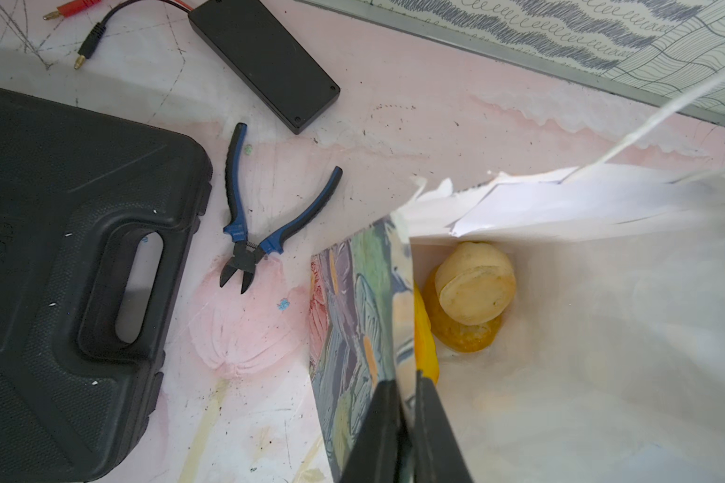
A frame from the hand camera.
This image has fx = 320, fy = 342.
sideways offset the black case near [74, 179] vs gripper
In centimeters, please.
About 23.0 centimeters to the left, I think.
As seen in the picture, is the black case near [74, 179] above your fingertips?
Yes.
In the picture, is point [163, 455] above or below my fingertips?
In the picture, point [163, 455] is below the fingertips.
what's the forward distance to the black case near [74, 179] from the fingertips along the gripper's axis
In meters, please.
The black case near [74, 179] is 0.147 meters ahead.
